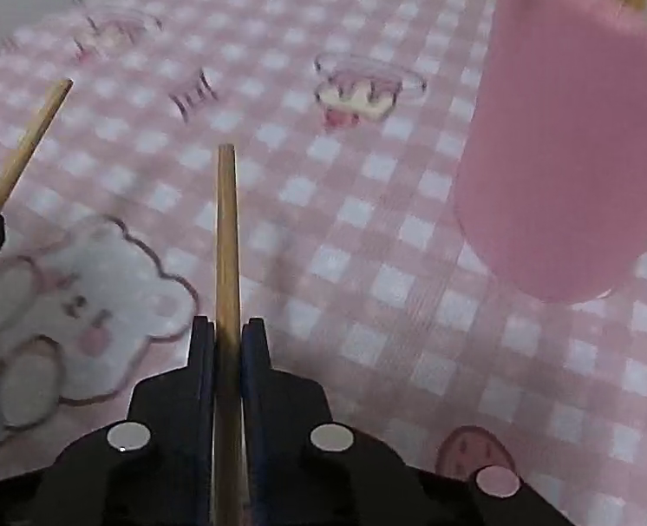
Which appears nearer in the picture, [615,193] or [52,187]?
[615,193]

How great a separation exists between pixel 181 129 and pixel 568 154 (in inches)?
6.41

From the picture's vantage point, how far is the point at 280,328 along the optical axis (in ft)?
0.574

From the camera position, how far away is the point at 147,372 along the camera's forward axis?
16.5cm

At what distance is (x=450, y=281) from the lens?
0.184 m

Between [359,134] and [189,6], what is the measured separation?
0.148 metres

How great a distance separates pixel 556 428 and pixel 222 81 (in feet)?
0.677

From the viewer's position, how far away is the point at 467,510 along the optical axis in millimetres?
76

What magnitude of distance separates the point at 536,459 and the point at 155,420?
0.119 meters

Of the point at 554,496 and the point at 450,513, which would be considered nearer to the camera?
the point at 450,513

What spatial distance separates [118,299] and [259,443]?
0.373 ft

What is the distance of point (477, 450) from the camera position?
15.3cm

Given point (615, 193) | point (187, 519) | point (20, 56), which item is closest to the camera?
point (187, 519)

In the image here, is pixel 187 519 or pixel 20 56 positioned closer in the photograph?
pixel 187 519

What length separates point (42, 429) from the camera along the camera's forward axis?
152mm

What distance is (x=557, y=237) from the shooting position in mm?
155

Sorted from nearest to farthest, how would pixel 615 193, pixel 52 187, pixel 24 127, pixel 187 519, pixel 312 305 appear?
1. pixel 187 519
2. pixel 615 193
3. pixel 312 305
4. pixel 52 187
5. pixel 24 127

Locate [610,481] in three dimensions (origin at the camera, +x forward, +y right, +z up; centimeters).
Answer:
(14.4, 9.4, -7.0)

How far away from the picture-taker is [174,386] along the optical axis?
95 mm

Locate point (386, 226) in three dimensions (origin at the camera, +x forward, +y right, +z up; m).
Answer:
(0.197, 0.023, 0.013)

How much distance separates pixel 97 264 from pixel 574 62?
0.170 m

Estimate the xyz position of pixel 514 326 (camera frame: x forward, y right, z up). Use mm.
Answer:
(175, 66, -22)

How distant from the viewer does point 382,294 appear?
7.16 inches
